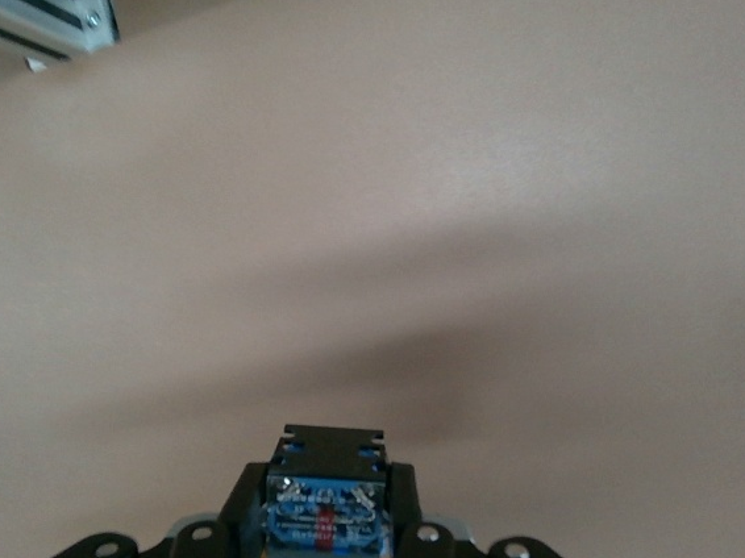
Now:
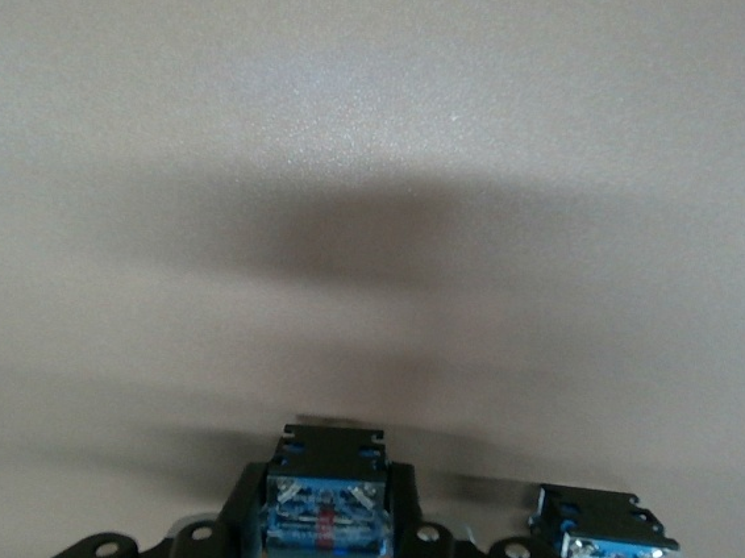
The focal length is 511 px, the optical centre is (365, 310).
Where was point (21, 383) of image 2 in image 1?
[531, 324]
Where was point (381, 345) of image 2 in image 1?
[706, 241]
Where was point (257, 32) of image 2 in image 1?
[609, 128]
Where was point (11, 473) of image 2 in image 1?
[533, 372]
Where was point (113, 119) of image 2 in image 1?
[553, 187]
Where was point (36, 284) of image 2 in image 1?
[530, 273]
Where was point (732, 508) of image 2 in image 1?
out of view
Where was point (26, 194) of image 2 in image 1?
[519, 234]
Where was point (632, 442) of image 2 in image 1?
out of view
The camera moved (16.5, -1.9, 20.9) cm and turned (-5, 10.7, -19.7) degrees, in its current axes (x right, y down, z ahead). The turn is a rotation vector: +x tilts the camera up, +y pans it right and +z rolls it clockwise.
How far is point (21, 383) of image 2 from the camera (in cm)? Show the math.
In image 1: (531, 324)
Lens distortion: small
Without the rotation = (531, 324) rotated by (5, -10.7, 19.7) degrees = (426, 317)
Shift in x = 426 - 21 = 405 px
Pixels from centre = 426 - 365 = 61 px
Depth = (focal length * move right - pixels from centre * move ahead) / shift = (511 * 16.5 - 61 * 20.9) / 405 = (8431.5 - 1274.9) / 405 = 7156.6 / 405 = 17.7 cm
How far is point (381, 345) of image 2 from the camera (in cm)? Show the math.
In image 1: (706, 241)
Lens distortion: small
Without the rotation = (706, 241) rotated by (5, -10.7, 19.7) degrees = (595, 298)
Shift in x = 595 - 381 = 214 px
Pixels from centre = 595 - 365 = 230 px
Depth = (focal length * move right - pixels from centre * move ahead) / shift = (511 * 16.5 - 230 * 20.9) / 214 = (8431.5 - 4807) / 214 = 3624.5 / 214 = 16.9 cm
